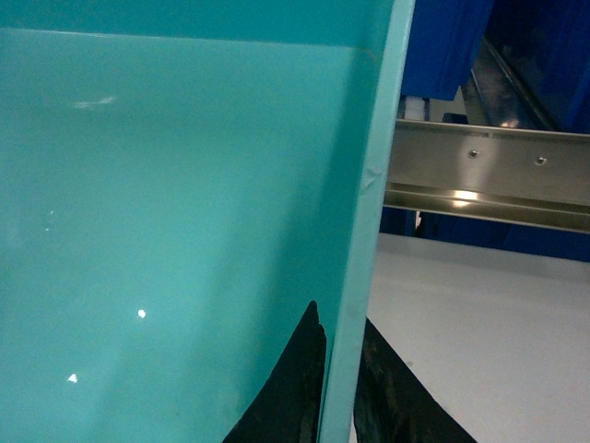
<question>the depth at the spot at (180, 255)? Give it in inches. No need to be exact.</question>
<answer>7</answer>
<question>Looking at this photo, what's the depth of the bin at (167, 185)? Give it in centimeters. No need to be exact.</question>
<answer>18</answer>
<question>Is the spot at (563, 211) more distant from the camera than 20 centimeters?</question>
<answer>Yep.</answer>
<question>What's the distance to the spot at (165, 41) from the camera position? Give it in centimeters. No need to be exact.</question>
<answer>19</answer>
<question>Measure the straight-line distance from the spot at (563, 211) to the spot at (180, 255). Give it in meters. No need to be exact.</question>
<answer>0.37</answer>
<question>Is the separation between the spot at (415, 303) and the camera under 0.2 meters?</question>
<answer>Nope.</answer>
